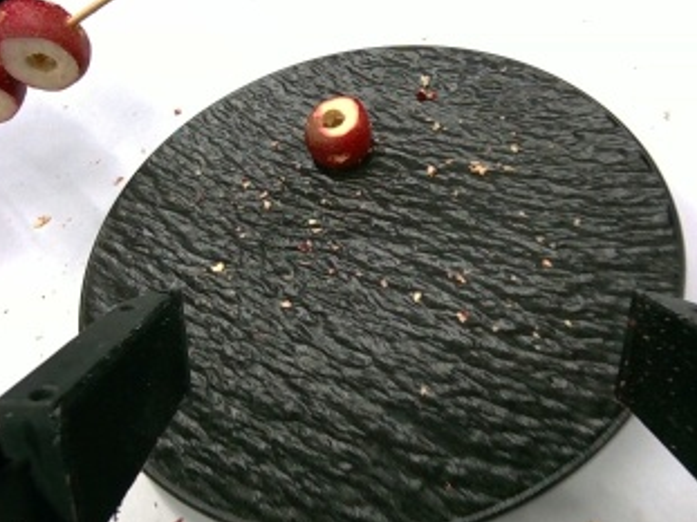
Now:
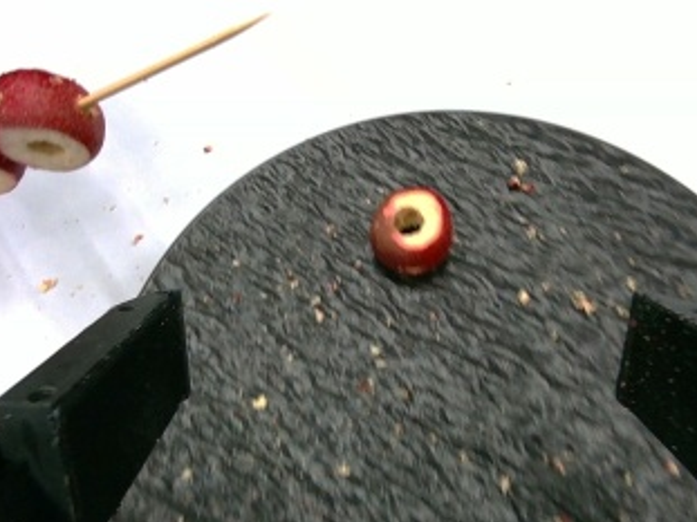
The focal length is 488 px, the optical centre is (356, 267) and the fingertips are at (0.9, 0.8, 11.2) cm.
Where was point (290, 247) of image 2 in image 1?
[242, 159]
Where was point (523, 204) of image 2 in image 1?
[428, 108]
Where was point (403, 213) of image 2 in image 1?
[328, 114]
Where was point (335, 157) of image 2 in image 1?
[277, 92]
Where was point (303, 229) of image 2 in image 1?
[253, 145]
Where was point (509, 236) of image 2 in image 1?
[419, 131]
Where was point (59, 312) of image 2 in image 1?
[52, 241]
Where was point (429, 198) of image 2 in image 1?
[348, 100]
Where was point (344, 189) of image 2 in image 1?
[285, 115]
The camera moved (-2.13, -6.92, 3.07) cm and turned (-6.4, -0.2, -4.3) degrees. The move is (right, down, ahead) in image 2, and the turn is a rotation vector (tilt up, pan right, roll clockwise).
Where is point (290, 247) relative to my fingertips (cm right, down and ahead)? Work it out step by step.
In image 1: (242, 159)
Lens distortion: small
Corrected for the turn = (242, 159) rotated by (6.4, 0.2, 4.3) degrees = (251, 92)
Disparity in y = 92 - 247 = -155 px
Pixels from centre = 92 - 267 = -175 px
Depth = (focal length × move down - pixels from centre × move ahead) / disparity = (488 × (-6.92) - (-175) × 3.07) / (-155) = (-3376.96 - (-537.25)) / (-155) = -2839.71 / (-155) = 18.3 cm
Right of the camera = (x - centre x) × depth / focal length = (290 - 356) × 18.3 / 488 = -2.5 cm
Down from the camera = (y - centre y) × depth / focal length = (247 - 267) × 18.3 / 488 = -0.8 cm
Offset = (right, down, depth) - fingertips = (-2.5, -0.8, 18.3) - (0.9, 0.8, 11.2) = (-3.4, -1.6, 7.1) cm
Would the fingertips close on that exact spot? no
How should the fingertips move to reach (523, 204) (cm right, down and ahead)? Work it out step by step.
In image 1: (428, 108)
Lens distortion: small
Corrected for the turn = (428, 108) rotated by (6.4, 0.2, 4.3) degrees = (447, 51)
Disparity in y = 51 - 204 = -153 px
Pixels from centre = 51 - 267 = -216 px
Depth = (focal length × move down - pixels from centre × move ahead) / disparity = (488 × (-6.92) - (-216) × 3.07) / (-153) = (-3376.96 - (-663.12)) / (-153) = -2713.84 / (-153) = 17.7 cm
Right of the camera = (x - centre x) × depth / focal length = (523 - 356) × 17.7 / 488 = 6.1 cm
Down from the camera = (y - centre y) × depth / focal length = (204 - 267) × 17.7 / 488 = -2.3 cm
Offset = (right, down, depth) - fingertips = (6.1, -2.3, 17.7) - (0.9, 0.8, 11.2) = (5.2, -3.1, 6.5) cm
Would the fingertips close on that exact spot? no
